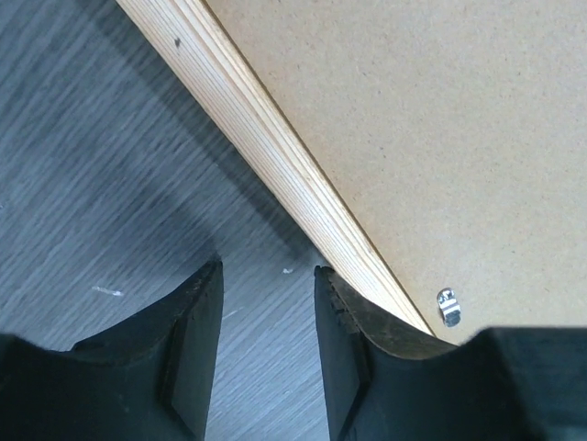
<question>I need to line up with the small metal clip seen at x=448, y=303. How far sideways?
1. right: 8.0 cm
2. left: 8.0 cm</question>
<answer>1. right: 8.0 cm</answer>
